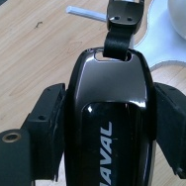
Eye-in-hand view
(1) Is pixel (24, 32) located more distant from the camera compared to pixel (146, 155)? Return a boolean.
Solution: True
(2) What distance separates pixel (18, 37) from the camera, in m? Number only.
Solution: 0.398
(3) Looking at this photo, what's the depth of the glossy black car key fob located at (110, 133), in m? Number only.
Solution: 0.092
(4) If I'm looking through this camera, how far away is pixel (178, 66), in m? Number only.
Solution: 0.336
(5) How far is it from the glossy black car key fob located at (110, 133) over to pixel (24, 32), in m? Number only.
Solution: 0.362
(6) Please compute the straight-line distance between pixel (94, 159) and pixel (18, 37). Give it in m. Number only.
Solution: 0.362
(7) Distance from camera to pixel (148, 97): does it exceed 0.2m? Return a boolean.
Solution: False
